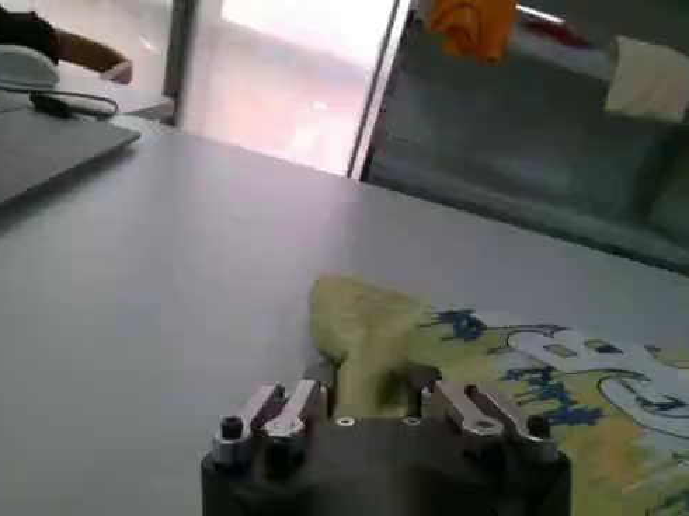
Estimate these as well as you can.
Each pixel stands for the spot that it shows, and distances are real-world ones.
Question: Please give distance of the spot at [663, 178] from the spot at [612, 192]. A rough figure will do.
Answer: About 15 cm apart.

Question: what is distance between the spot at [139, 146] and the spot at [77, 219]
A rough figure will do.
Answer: They're about 17 cm apart.

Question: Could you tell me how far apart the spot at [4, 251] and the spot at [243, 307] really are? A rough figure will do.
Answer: They're about 12 cm apart.

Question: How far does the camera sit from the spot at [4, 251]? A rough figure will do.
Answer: Estimated at 23 cm.

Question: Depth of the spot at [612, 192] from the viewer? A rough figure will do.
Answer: It's about 146 cm away.

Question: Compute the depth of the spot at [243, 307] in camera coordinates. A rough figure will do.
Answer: About 24 cm.

